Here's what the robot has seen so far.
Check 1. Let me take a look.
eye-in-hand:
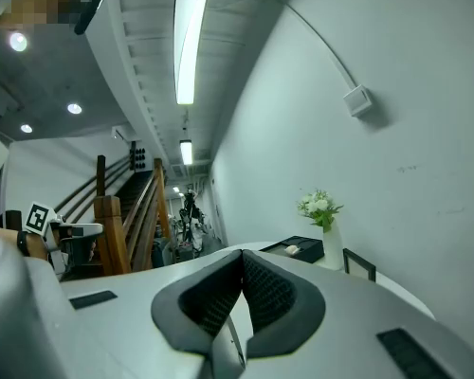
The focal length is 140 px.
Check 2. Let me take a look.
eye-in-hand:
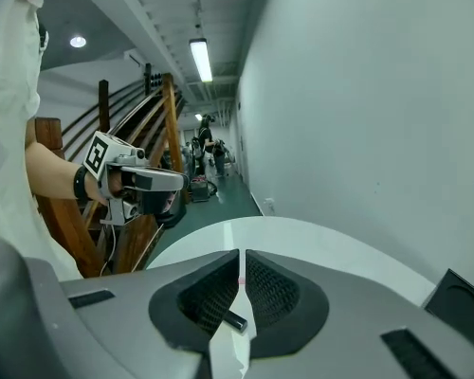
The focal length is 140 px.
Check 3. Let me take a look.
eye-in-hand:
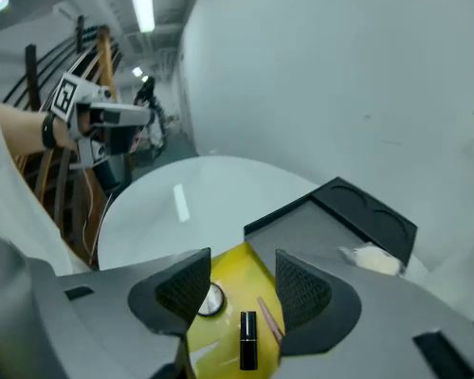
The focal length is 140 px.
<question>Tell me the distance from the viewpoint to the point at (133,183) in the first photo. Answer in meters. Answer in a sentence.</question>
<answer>The camera is separated from the point at (133,183) in the first photo by 3.70 meters.</answer>
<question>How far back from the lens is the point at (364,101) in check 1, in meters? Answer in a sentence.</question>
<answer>Along the camera's viewing axis, the point at (364,101) in check 1 is 0.32 meters out.</answer>
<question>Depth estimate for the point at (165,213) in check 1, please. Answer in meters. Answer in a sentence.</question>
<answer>The depth at the point at (165,213) in check 1 is 2.82 meters.</answer>
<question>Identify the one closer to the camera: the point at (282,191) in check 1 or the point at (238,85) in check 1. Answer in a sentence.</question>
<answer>Weighing the point at (282,191) in check 1 against the point at (238,85) in check 1 for camera distance, the nearer is the point at (282,191) in check 1.</answer>
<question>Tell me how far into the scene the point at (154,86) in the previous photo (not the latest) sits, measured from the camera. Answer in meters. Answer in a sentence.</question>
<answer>The depth of the point at (154,86) in the previous photo (not the latest) is 3.49 meters.</answer>
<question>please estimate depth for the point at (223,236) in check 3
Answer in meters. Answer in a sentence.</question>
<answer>Relative to the camera, the point at (223,236) in check 3 sits at a depth of 0.28 meters.</answer>
